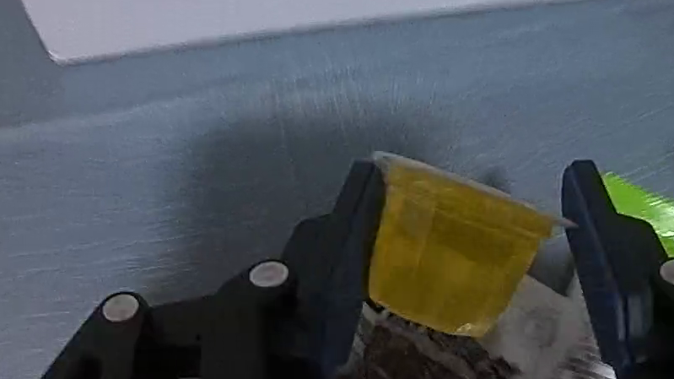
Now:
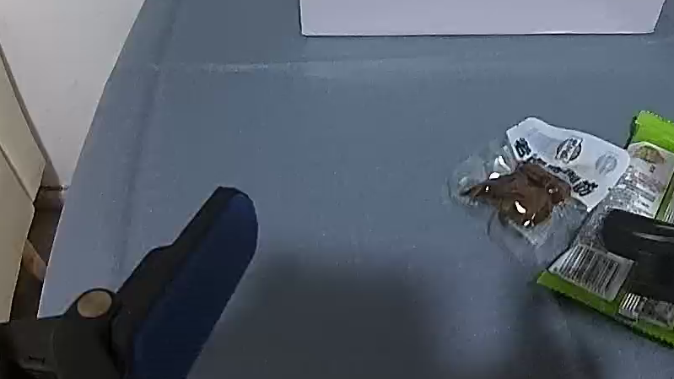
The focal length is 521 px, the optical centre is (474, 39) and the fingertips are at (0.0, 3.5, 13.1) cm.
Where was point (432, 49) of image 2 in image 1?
[241, 69]
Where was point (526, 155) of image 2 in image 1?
[385, 315]
